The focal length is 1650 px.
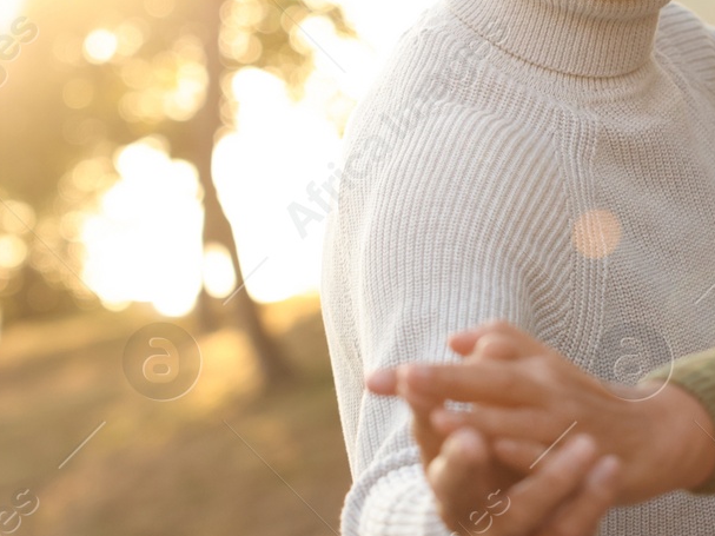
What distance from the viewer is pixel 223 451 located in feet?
47.3

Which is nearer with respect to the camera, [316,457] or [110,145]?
[316,457]

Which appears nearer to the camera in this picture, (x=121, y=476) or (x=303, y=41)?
(x=121, y=476)

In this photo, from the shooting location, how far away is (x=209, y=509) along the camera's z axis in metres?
13.2

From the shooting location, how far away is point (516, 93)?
2380mm

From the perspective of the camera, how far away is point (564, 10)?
2457 mm

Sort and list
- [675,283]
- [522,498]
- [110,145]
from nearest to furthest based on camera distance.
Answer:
[522,498], [675,283], [110,145]

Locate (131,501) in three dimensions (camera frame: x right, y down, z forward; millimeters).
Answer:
(-1937, 1989, 14401)

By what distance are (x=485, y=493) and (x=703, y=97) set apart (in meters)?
1.44

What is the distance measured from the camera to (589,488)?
5.00 ft

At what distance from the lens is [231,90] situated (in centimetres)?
1923

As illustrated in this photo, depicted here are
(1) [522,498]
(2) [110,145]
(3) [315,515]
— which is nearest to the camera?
(1) [522,498]

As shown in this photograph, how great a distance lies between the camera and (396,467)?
6.13 feet

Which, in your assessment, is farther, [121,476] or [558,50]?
[121,476]

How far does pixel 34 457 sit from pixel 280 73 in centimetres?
513

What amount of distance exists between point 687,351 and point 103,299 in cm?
4072

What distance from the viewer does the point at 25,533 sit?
14951 mm

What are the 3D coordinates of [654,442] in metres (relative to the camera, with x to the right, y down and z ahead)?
(0.28, 0.16, 1.55)

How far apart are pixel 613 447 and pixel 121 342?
2256 cm

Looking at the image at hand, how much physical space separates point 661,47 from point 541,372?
147 centimetres

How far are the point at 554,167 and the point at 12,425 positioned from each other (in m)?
19.0

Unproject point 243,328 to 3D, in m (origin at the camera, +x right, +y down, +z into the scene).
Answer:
(-1.07, 0.56, 15.57)

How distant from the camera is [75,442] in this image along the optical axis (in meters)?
18.0
